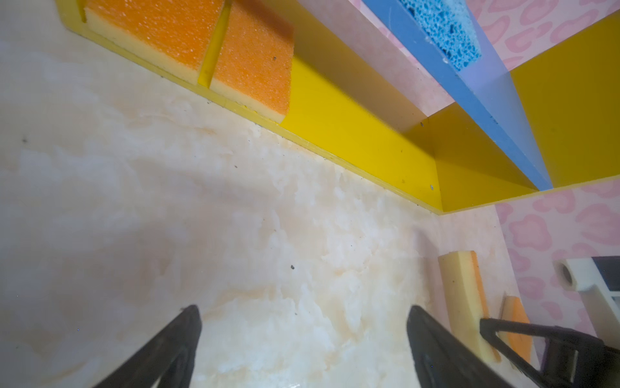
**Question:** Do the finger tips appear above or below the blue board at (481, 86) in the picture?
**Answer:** below

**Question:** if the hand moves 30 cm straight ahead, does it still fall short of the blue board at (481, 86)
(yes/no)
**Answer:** no

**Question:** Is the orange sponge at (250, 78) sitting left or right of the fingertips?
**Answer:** left

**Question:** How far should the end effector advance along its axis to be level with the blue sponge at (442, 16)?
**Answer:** 9.6 cm

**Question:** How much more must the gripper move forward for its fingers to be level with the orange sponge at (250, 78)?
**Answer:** 15.2 cm

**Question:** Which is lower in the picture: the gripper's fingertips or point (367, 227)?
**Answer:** the gripper's fingertips

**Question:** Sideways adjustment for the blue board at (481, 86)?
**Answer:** right 16.2 cm

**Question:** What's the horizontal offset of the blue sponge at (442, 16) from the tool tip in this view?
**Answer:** right 8.5 cm

